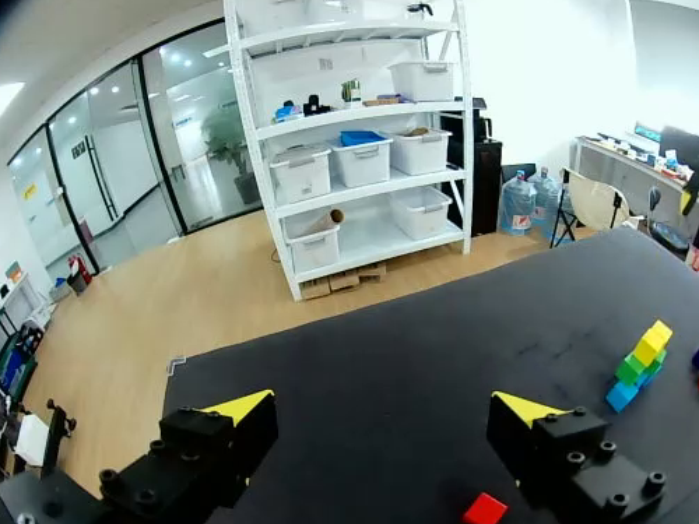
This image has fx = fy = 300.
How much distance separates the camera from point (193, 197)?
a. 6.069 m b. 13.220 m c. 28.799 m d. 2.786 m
d.
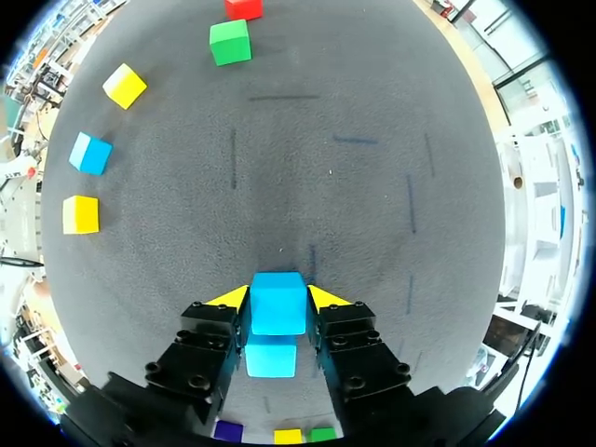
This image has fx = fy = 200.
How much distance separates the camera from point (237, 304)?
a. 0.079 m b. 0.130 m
a.
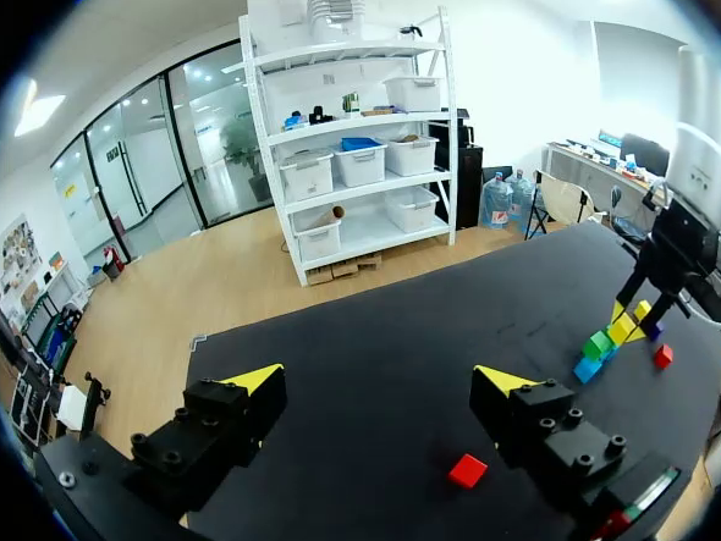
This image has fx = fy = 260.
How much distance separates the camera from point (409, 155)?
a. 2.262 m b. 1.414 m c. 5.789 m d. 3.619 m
b.
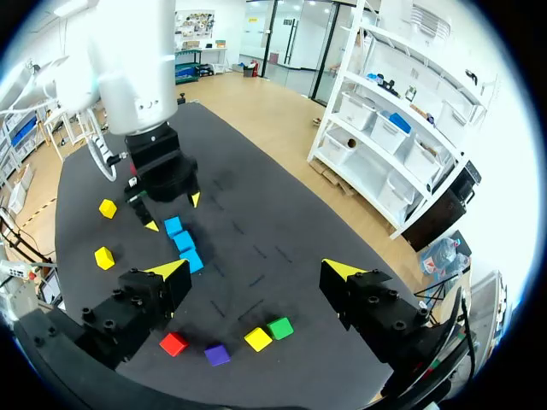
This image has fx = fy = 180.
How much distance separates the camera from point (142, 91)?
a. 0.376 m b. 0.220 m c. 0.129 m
c.
